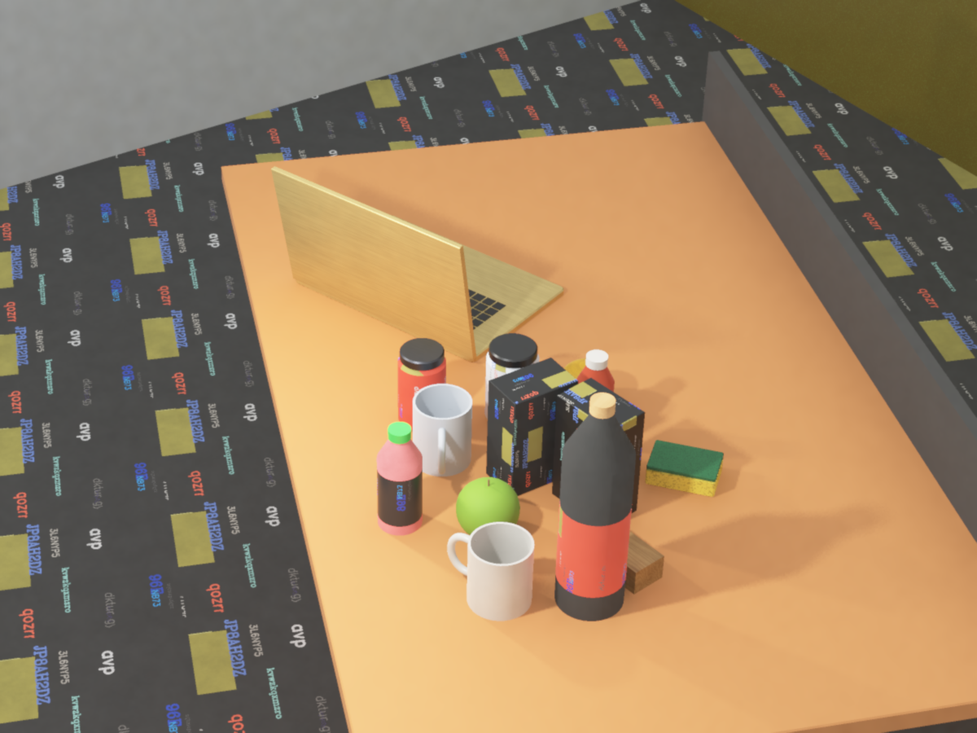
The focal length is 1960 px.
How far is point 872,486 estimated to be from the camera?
267.2 cm

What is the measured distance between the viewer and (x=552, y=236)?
10.409 feet

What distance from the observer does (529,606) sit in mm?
2462

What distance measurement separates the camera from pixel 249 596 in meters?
3.732

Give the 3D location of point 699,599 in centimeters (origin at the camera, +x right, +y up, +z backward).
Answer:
(26.7, -29.5, -248.1)

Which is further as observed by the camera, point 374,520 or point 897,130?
point 897,130

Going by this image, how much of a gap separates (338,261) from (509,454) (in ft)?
1.643

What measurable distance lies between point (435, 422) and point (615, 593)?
1.176ft

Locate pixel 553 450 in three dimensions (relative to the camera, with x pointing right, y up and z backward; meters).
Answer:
(0.087, -0.113, -2.631)

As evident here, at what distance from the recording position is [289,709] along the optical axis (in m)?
3.496

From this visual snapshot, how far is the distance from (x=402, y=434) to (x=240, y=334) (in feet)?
6.553

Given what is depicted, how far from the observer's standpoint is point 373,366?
2.873 m

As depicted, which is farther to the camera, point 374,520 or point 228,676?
point 228,676

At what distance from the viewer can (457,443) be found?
2.643m

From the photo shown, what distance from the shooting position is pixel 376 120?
17.232 feet

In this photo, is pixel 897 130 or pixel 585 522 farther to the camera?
pixel 897 130

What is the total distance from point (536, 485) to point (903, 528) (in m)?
0.489
